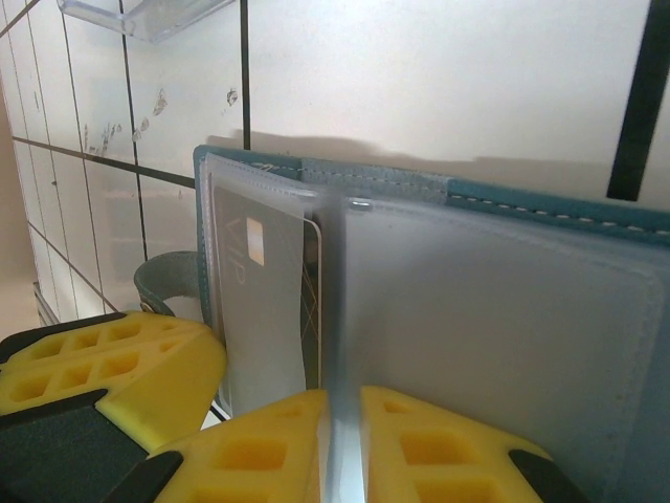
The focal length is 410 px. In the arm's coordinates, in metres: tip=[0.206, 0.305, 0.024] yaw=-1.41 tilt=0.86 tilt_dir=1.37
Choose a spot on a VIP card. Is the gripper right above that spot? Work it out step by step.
VIP card: at (262, 304)
Spot straight below the gripper: (351, 404)
Error right in the image: about -0.032 m
Error up in the image: about 0.017 m
Image right, in the arm's axes = (cos(yaw), sin(yaw)) = (cos(-1.41), sin(-1.41)) = (0.160, -0.987)
Image up, in the arm's axes = (-sin(yaw), cos(yaw)) = (0.987, 0.160)
Move = error right * image right + error up * image up = -0.032 * (0.160, -0.987) + 0.017 * (0.987, 0.160) = (0.012, 0.034) m
Target = tip + move = (0.206, 0.305) + (0.012, 0.034) = (0.218, 0.339) m
Distance to move = sqrt(0.012^2 + 0.034^2) = 0.036 m
Lined up (within 0.02 m)? 0.036 >= 0.02, so no
